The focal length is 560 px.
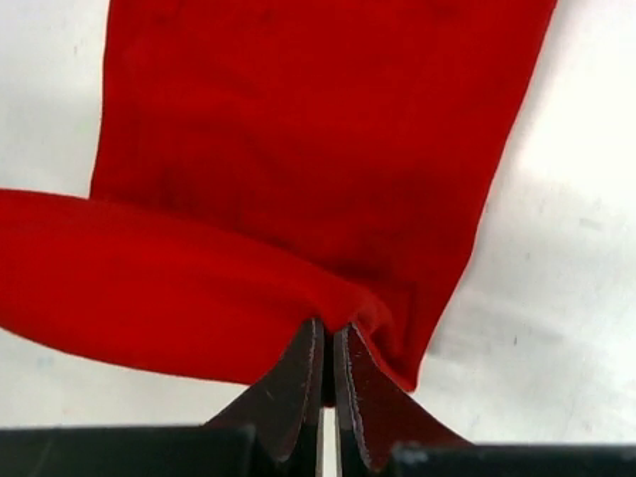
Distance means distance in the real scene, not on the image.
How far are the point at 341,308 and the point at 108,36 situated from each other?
0.892 feet

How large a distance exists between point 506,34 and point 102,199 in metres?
0.25

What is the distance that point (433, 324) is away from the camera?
0.28 metres

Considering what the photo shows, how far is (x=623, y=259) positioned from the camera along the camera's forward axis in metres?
0.25

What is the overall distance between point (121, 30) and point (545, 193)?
10.17 inches

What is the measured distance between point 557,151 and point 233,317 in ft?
0.59

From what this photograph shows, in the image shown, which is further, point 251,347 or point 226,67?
point 226,67

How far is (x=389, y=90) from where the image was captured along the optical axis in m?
0.28

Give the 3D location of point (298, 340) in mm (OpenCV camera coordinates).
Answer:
(-4, 23, 126)

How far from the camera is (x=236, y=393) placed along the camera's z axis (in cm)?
33.1

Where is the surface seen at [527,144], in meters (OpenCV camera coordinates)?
(0.100, -0.045, 0.266)

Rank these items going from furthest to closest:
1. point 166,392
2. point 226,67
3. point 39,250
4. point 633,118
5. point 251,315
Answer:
point 166,392 > point 226,67 > point 633,118 > point 39,250 > point 251,315

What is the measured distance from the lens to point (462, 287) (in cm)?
28.1

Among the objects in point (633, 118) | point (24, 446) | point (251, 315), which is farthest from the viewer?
point (633, 118)

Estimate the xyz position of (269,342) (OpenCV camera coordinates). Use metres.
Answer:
(-0.014, 0.031, 0.165)

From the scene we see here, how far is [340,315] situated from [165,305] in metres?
0.06

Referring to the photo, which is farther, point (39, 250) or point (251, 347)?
point (39, 250)

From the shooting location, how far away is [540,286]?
10.52 inches

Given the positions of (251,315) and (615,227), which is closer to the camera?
(251,315)

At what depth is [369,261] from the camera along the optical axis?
285 mm

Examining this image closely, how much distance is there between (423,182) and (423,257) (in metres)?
0.04

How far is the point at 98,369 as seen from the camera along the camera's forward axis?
367 mm

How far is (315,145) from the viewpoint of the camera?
11.54 inches
